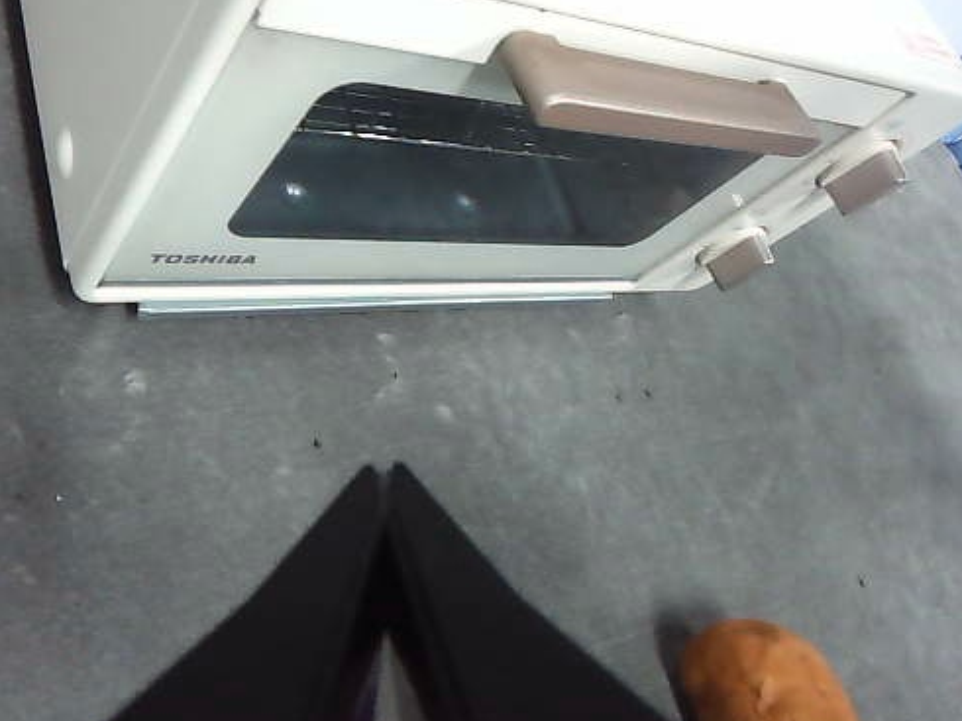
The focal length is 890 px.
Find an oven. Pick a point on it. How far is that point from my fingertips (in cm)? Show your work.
Where the fingertips would meet: pixel (393, 488), depth ≈ 12.3 cm
Oven: pixel (489, 59), depth ≈ 26.0 cm
Ahead = object depth − fingertip depth = 26.0 − 12.3 = 13.7 cm
Right of the fingertips ≈ 2.9 cm
Down from the fingertips ≈ -9.2 cm
Distance = √(ahead² + right² + down²) = √(13.7² + 2.9² + (-9.2)²) = 16.8 cm
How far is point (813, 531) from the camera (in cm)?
51.2
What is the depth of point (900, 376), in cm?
65.1
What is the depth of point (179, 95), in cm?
24.0
